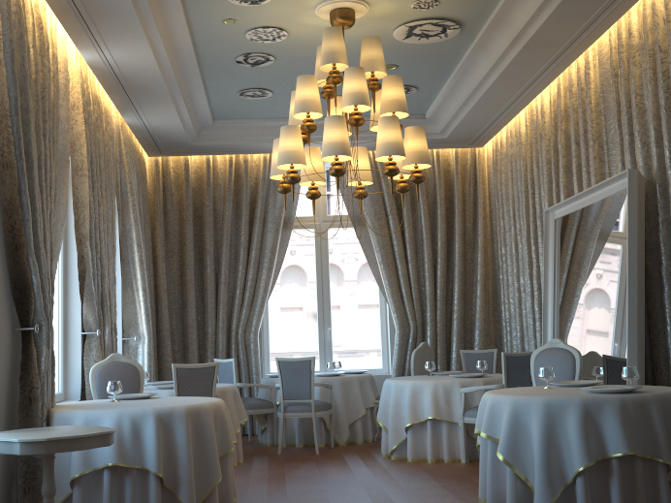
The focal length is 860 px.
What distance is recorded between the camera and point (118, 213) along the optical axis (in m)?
10.7

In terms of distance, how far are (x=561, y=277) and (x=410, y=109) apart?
3.50 meters

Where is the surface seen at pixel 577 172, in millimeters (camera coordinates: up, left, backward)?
(847, -2567, -9262)

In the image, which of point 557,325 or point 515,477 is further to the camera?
point 557,325

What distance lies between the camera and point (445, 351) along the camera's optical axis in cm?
1246

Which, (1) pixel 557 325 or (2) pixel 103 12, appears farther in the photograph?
(1) pixel 557 325

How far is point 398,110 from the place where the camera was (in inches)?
296

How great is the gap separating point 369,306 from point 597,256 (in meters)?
11.4

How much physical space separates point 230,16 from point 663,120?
3.94 meters

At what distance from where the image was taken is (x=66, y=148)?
7.65 metres

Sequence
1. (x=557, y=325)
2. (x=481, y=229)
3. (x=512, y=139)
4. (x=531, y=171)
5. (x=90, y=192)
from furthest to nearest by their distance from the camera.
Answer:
(x=481, y=229), (x=512, y=139), (x=531, y=171), (x=557, y=325), (x=90, y=192)

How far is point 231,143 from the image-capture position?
470 inches

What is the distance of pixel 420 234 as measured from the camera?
12803mm

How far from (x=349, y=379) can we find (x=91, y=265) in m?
3.82

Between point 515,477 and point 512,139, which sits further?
point 512,139

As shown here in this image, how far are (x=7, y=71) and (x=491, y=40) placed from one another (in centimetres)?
488

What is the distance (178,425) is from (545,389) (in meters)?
2.87

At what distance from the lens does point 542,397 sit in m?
6.18

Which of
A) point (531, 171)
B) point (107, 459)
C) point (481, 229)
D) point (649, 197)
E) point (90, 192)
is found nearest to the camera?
point (107, 459)

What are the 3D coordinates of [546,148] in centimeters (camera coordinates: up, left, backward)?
(122, -249, -1030)

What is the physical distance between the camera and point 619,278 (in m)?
7.63

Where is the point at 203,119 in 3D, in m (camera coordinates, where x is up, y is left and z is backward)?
(1.76, 1.77, -11.36)

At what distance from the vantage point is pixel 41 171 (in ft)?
21.7
